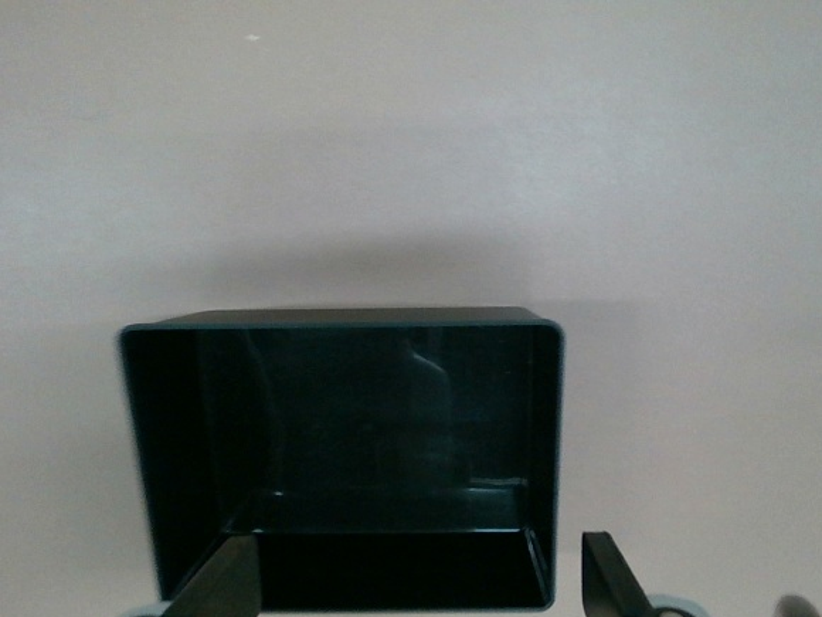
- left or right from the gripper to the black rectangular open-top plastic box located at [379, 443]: Left
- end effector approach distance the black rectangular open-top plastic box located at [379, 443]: 12.8 in
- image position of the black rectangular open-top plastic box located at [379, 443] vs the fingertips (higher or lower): Higher
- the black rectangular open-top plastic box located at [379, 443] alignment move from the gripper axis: Left: 2.2 in and down: 2.7 in
